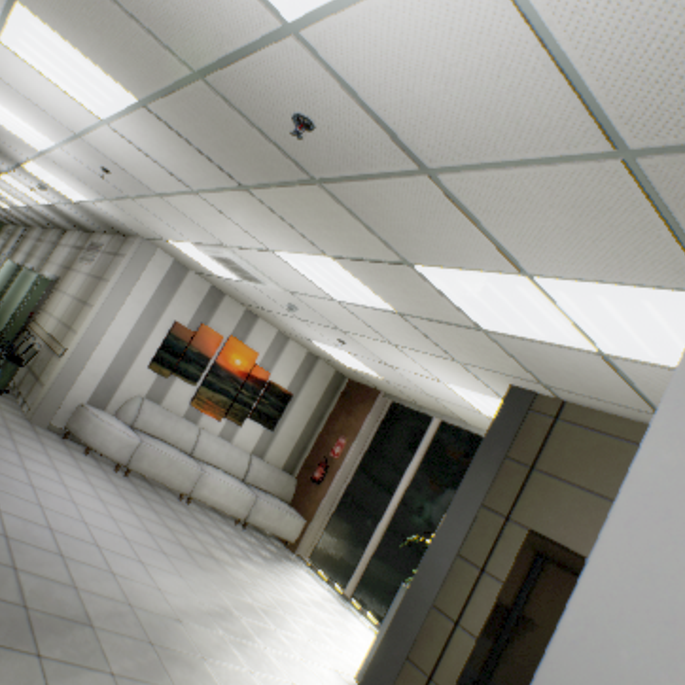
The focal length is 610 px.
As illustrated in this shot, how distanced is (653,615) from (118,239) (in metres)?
10.2

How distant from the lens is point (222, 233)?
21.0 ft

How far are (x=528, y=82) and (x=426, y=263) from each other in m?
2.15

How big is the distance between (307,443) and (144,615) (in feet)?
23.6

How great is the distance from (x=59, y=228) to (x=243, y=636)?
11670 mm

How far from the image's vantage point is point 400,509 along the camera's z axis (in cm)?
1012

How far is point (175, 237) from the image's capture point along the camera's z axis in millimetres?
7883

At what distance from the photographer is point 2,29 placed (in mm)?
4039

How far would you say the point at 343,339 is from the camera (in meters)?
8.59

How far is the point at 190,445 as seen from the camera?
1004 cm

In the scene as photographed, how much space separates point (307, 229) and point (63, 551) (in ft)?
11.1

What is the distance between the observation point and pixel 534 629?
5.20m

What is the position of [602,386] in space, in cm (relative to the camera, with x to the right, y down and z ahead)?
(193, 32, 497)

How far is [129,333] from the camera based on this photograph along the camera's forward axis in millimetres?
9308

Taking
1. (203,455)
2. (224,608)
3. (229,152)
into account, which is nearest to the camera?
(229,152)

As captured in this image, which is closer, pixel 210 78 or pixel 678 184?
pixel 678 184

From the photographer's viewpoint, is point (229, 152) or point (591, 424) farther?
point (591, 424)

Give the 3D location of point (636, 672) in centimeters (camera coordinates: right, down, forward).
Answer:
(58, 67, 137)

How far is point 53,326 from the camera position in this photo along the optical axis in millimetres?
10302

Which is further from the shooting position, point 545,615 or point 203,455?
point 203,455

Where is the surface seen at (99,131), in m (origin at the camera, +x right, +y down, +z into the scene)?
(-2.22, -1.92, 5.15)

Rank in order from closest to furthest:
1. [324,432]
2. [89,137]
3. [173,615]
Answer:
[173,615] → [89,137] → [324,432]

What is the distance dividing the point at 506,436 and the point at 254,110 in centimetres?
399
